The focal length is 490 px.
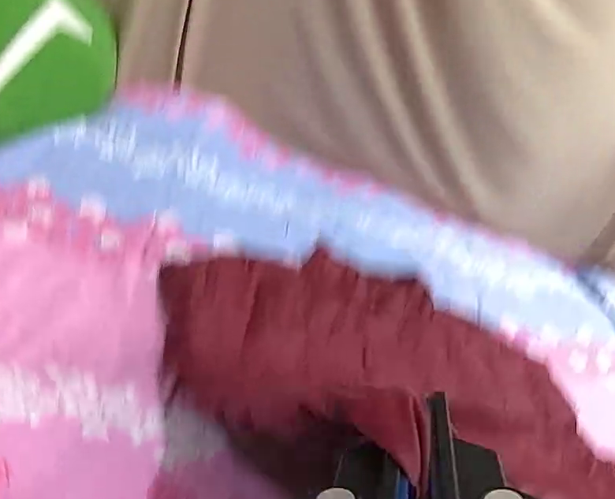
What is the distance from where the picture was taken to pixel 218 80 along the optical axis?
0.799 metres

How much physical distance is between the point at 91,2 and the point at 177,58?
0.658 feet

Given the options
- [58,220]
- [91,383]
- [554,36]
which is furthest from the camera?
[554,36]

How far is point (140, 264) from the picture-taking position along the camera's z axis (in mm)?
539

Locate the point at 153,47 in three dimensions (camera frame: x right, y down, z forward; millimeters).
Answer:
(-282, -346, 766)

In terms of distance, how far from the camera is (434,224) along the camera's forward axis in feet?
2.939

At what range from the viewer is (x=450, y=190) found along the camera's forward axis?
89.0 cm

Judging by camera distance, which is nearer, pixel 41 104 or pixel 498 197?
pixel 41 104

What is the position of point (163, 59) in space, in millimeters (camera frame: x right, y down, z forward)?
(-263, -326, 777)

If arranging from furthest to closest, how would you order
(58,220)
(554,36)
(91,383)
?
1. (554,36)
2. (58,220)
3. (91,383)

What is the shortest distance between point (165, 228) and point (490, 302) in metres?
0.528

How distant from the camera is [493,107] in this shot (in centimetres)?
79.1

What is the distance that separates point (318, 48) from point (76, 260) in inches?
19.98

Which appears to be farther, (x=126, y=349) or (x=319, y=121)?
(x=319, y=121)

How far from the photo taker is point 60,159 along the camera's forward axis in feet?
2.059

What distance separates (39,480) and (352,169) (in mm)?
731

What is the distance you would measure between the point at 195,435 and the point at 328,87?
0.617 metres

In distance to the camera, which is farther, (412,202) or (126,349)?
(412,202)

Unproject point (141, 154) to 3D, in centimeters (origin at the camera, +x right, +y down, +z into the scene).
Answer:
(-26.1, -14.7, 71.2)

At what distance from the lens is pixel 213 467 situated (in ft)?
1.110

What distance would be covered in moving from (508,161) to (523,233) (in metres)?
0.178

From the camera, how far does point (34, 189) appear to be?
567 millimetres

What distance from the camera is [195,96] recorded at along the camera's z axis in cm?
80.7
